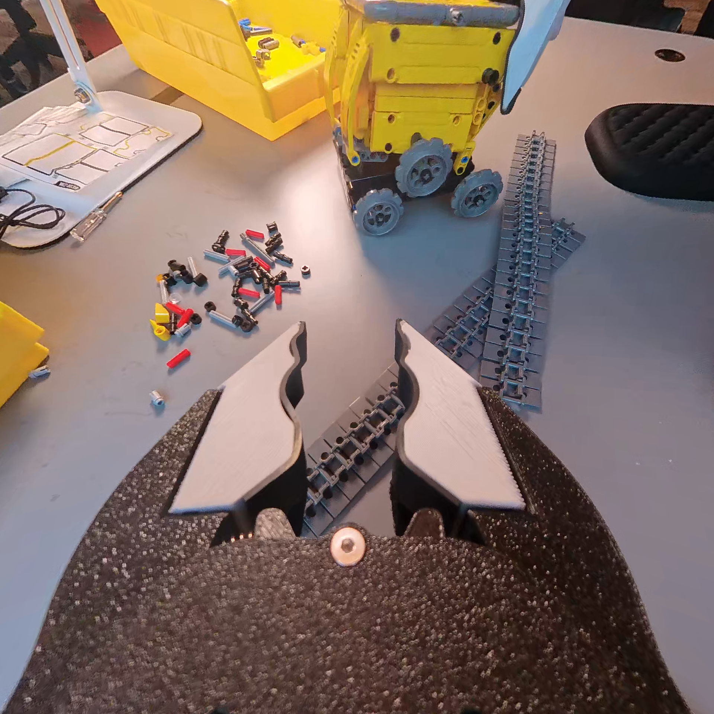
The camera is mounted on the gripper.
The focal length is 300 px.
How long would a straight line from pixel column 198, row 292 to pixel column 4, row 478 be (centimetres)?
Answer: ~15.7 centimeters
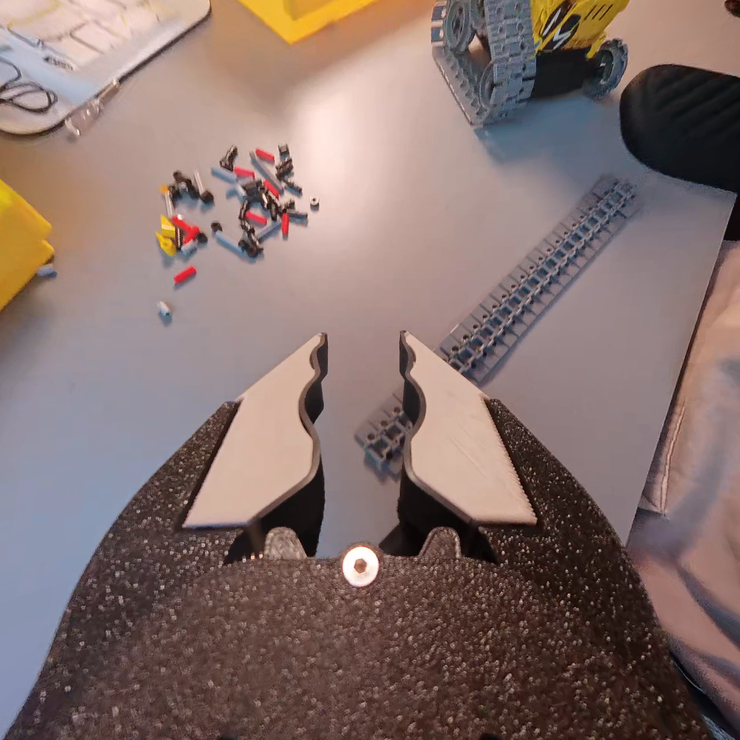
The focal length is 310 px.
How long would a straight line from pixel column 408, row 503 to pixel column 14, row 220 be (centimetres)?
Answer: ~26.3 centimeters
